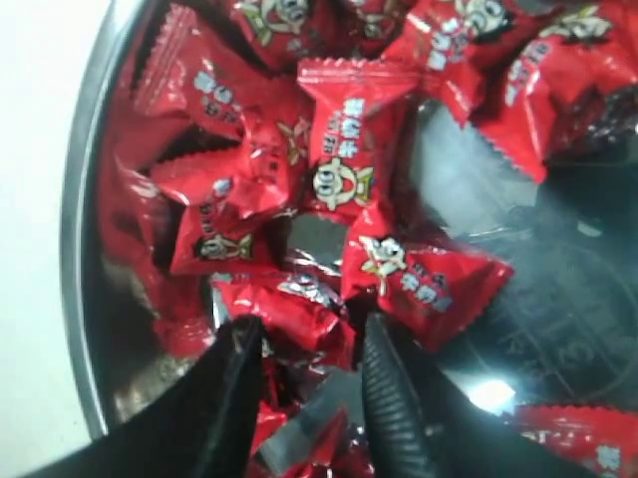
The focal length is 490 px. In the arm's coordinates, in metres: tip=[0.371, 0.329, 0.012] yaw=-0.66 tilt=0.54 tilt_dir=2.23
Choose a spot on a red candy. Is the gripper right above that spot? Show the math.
Red candy: at (435, 288)
Spot straight below the gripper: (315, 348)
Error right in the picture ≈ 0.027 m
Error up in the picture ≈ 0.019 m
Picture right, in the arm's axes = (cos(yaw), sin(yaw)) = (cos(-0.66), sin(-0.66)) = (0.790, -0.613)
Picture up, in the arm's axes = (-sin(yaw), cos(yaw)) = (0.613, 0.790)
Move = error right * picture right + error up * picture up = 0.027 * (0.790, -0.613) + 0.019 * (0.613, 0.790) = (0.033, -0.002) m
Goal = tip + move = (0.371, 0.329) + (0.033, -0.002) = (0.404, 0.327) m
Distance to move = sqrt(0.033^2 + (-0.002)^2) = 0.033 m
Lined up (within 0.02 m)? 0.033 >= 0.02, so no
